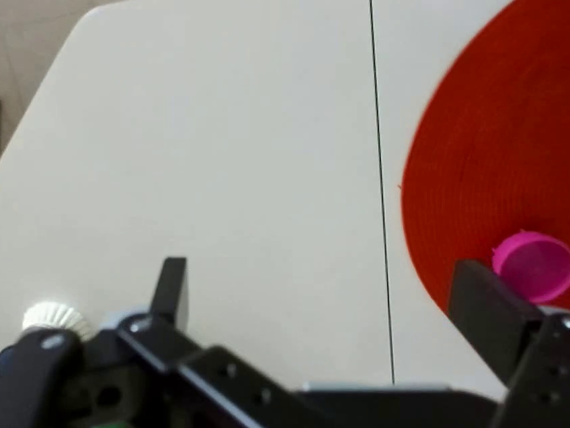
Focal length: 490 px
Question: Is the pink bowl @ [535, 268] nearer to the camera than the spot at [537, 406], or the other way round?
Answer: the spot at [537, 406]

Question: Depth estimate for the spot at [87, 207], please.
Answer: 44.5 cm

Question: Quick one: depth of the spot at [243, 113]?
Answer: 41.6 cm

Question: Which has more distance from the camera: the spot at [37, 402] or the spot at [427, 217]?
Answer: the spot at [427, 217]

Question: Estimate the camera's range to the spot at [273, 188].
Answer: 43.6 cm

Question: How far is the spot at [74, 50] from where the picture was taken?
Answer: 40.7 cm

